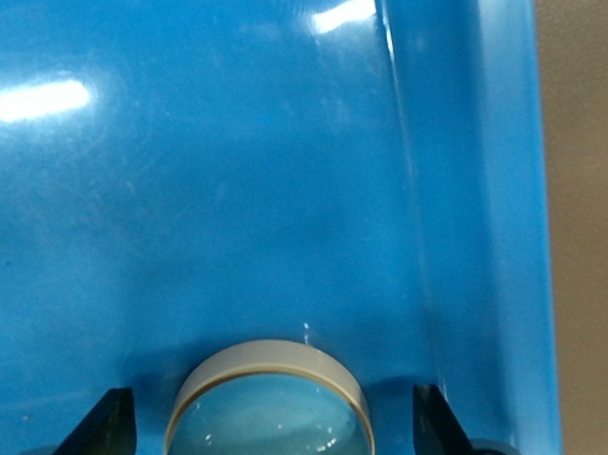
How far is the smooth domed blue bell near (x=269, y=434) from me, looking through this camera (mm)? Around 124 millimetres.
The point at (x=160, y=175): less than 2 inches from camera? No.
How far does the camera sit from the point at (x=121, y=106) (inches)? Around 4.9 inches.
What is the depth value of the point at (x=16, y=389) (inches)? Around 5.8 inches.
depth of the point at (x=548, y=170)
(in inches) Around 5.3 inches.
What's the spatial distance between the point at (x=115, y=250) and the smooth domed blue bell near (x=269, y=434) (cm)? Around 6.7 centimetres.
